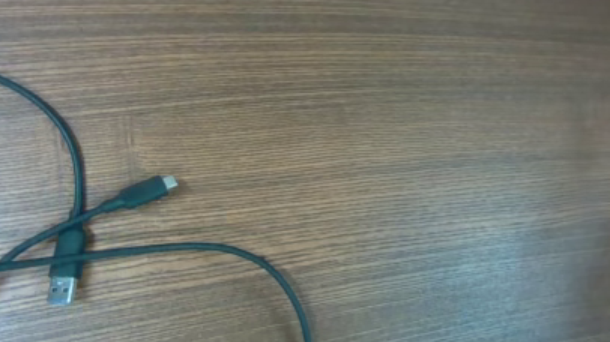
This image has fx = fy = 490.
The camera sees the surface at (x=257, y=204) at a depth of 11.7 inches.
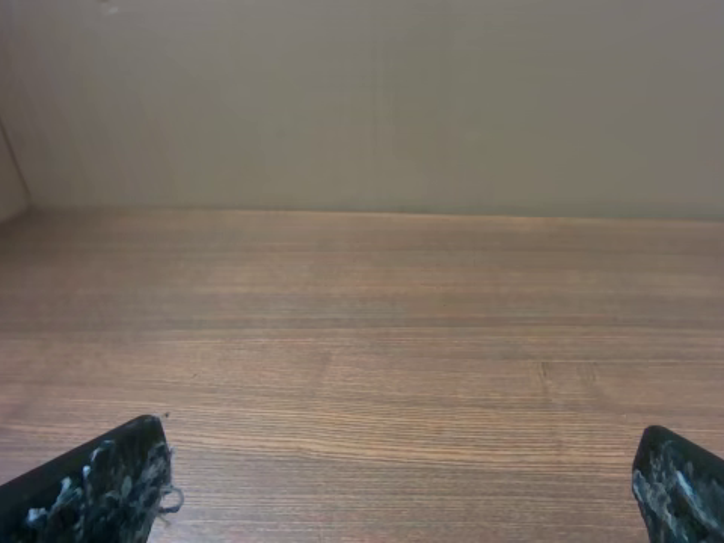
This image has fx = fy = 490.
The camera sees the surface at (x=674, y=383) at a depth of 13.2 inches.
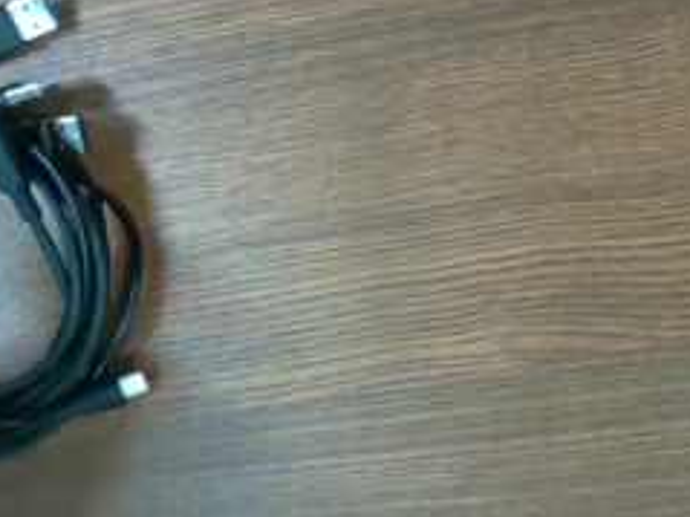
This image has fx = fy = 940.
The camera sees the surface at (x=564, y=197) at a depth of 11.5 inches.
